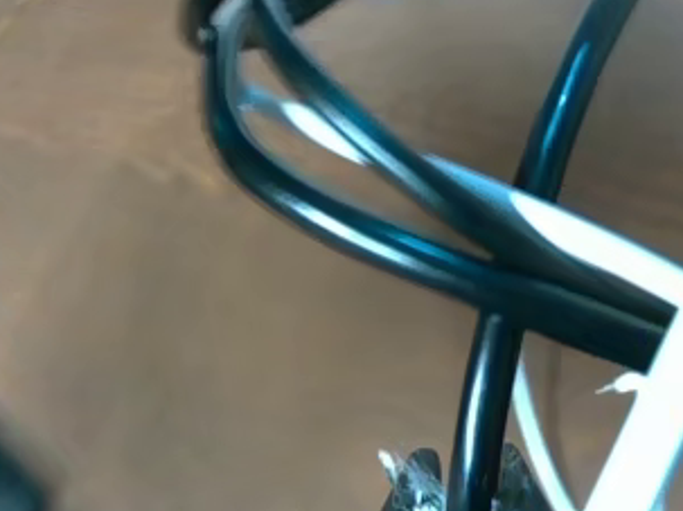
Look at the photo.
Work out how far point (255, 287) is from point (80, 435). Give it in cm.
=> 13.5 centimetres
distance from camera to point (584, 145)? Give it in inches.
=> Maybe 12.1 inches.
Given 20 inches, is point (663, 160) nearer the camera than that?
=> Yes.
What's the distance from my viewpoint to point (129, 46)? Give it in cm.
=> It's 62.9 centimetres away.
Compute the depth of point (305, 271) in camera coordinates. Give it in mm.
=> Close to 378 millimetres.
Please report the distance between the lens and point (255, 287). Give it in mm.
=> It's roughly 396 millimetres from the lens.
